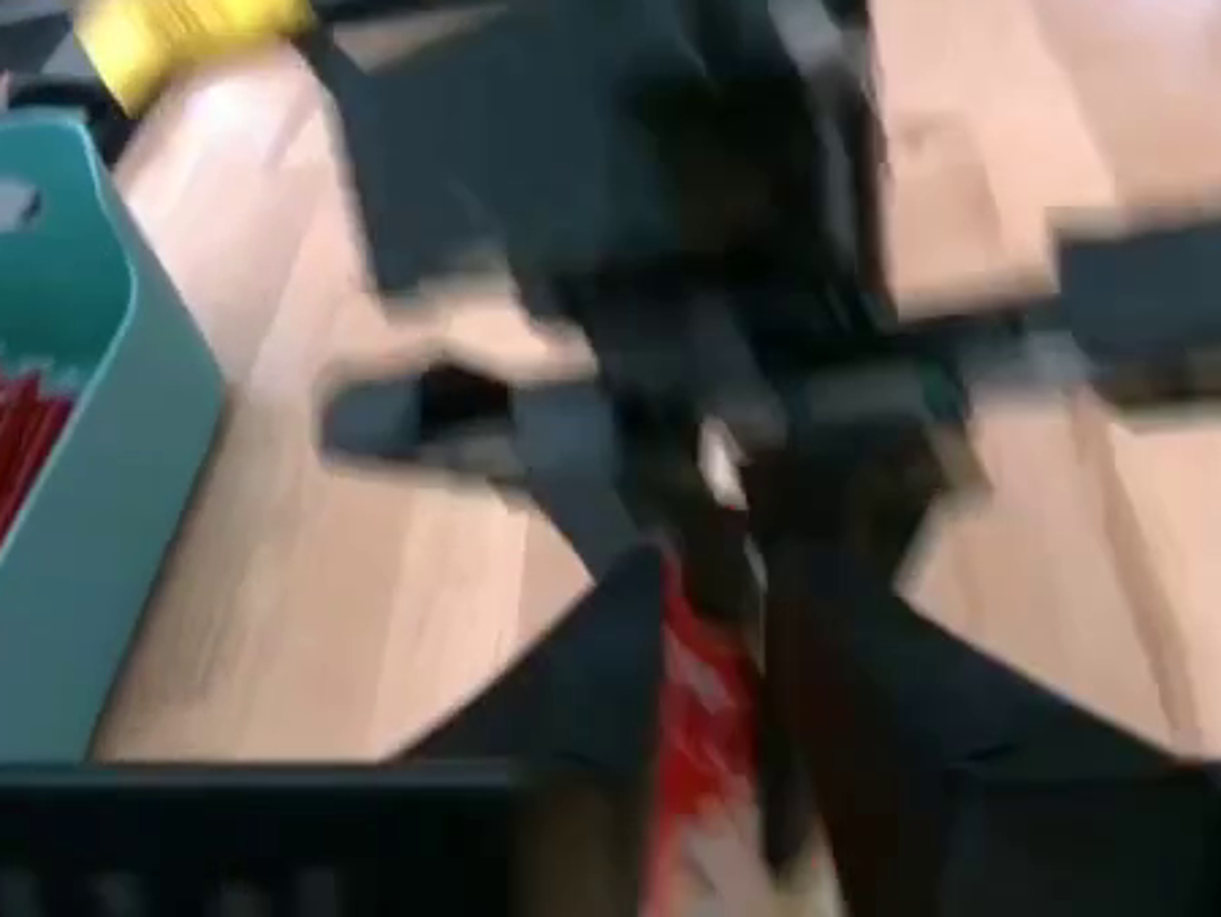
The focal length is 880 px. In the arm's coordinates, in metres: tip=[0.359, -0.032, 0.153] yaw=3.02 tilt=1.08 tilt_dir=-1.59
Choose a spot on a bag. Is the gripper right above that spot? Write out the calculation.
Bag: pixel (704, 720)
Going straight down, the gripper lands at: (767, 772)
Offset right in the image: about -0.010 m
Offset up in the image: about 0.005 m
Image right, in the arm's axes = (cos(yaw), sin(yaw)) = (cos(3.02), sin(3.02)) = (-0.993, 0.121)
Image up, in the arm's axes = (-sin(yaw), cos(yaw)) = (-0.121, -0.993)
Move = offset right * image right + offset up * image up = -0.010 * (-0.993, 0.121) + 0.005 * (-0.121, -0.993) = (0.009, -0.006) m
Target = tip + move = (0.359, -0.032) + (0.009, -0.006) = (0.368, -0.038) m
Distance to move = sqrt(0.009^2 + (-0.006)^2) = 0.011 m
Lined up (within 0.02 m)? 0.011 < 0.02, so yes
